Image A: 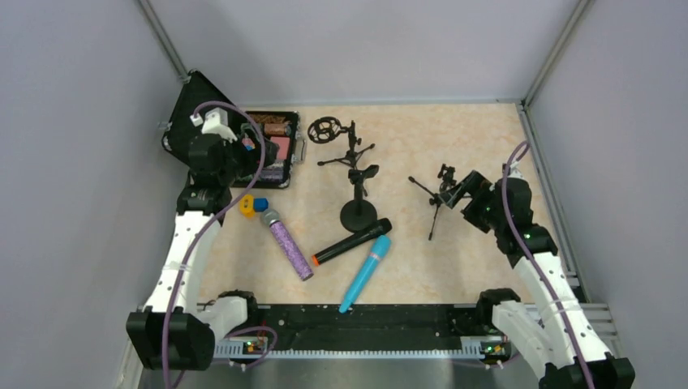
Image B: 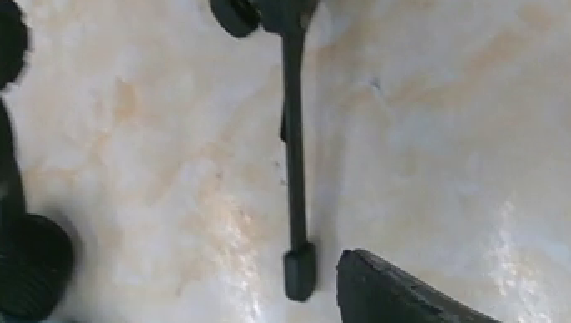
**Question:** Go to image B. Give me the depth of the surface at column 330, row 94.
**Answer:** 286 millimeters

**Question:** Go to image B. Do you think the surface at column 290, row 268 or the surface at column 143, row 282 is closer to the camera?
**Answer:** the surface at column 290, row 268

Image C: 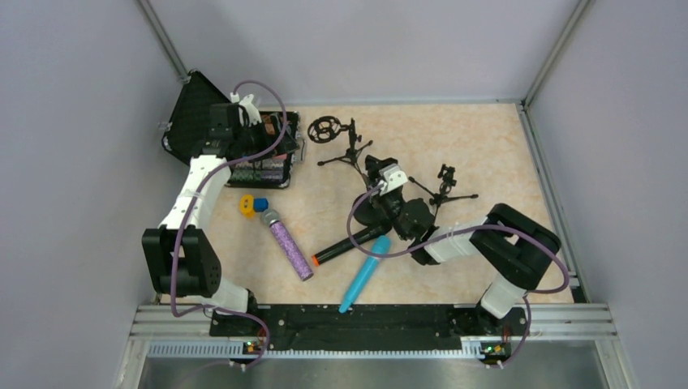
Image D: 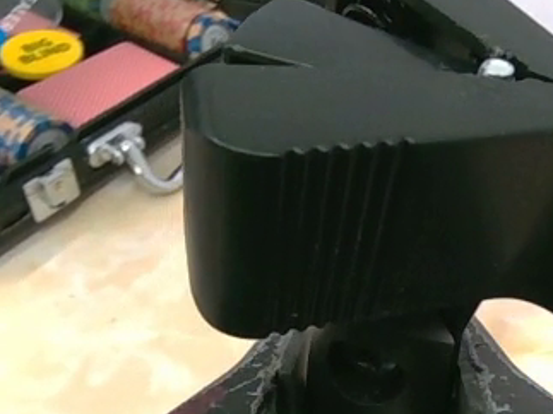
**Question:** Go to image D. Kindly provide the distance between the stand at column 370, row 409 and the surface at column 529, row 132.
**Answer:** 52 millimeters

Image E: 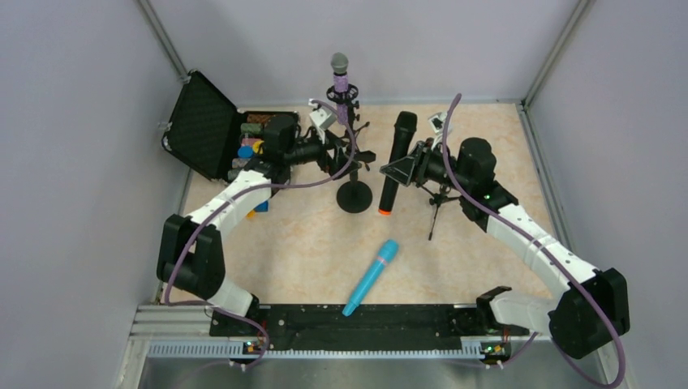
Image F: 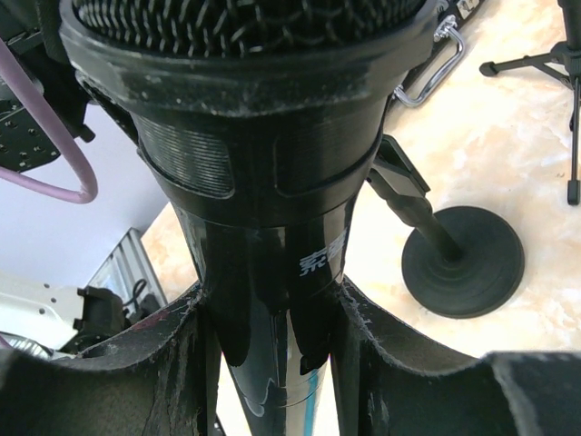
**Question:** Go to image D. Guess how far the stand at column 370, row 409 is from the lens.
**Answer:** 108 millimeters

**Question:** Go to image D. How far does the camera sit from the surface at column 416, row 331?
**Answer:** 105 millimeters

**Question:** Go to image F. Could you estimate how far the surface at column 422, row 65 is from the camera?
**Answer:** 499 millimeters

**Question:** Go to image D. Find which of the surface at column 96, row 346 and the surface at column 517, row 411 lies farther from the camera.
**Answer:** the surface at column 96, row 346

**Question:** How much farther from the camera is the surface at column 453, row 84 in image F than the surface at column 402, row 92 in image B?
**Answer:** 199 millimeters

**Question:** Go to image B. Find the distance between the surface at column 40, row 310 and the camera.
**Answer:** 326 millimeters

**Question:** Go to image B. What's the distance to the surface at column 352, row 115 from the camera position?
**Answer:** 284 millimeters

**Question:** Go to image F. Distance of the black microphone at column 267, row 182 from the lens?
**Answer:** 68 millimeters

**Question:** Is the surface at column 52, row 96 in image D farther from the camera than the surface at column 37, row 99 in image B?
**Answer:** yes

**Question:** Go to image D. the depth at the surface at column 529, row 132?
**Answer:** 75 millimeters

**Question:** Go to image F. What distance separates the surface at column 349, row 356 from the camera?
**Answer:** 88 millimeters

